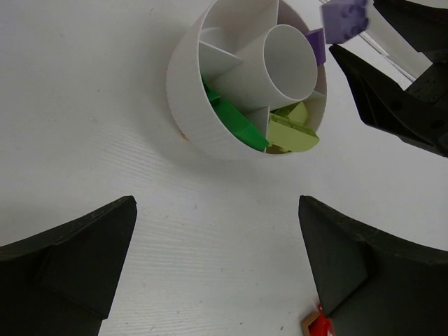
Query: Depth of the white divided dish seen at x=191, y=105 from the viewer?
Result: It's 227 millimetres away.
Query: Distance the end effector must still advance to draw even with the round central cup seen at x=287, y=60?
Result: I'd say 154 millimetres.
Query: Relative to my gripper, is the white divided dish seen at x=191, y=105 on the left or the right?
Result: Going by the photo, left.
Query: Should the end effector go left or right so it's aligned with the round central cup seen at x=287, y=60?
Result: Right, no doubt.
